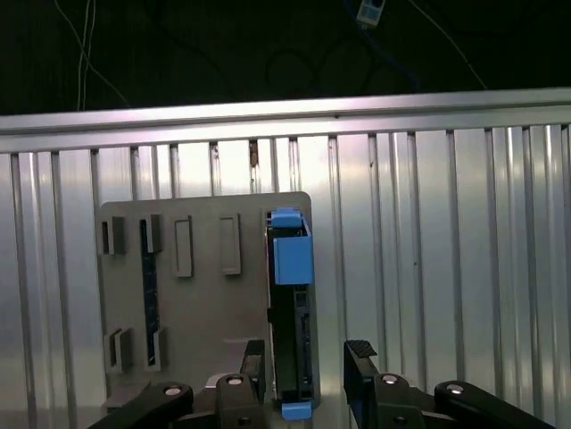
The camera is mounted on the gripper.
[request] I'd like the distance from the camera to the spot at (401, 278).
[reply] The range from the camera to the spot at (401, 278) is 361 mm.
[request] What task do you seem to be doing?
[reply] I seem to be handling or fitting a black and blue part on a grey plate with holders.
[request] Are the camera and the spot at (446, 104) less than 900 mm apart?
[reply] Yep.
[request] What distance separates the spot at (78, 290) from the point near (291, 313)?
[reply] distance from the spot at (78, 290) to the point near (291, 313) is roughly 263 mm
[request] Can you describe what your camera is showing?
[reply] A grey plate with raised holders and a black part with blue pieces sits on a ribbed metal surface, with dark gripper fingers at the bottom of the view.
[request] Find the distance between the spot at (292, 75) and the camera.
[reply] The distance between the lens and the spot at (292, 75) is 1193 mm.
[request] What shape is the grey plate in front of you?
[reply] Roughly rectangular with rounded corners
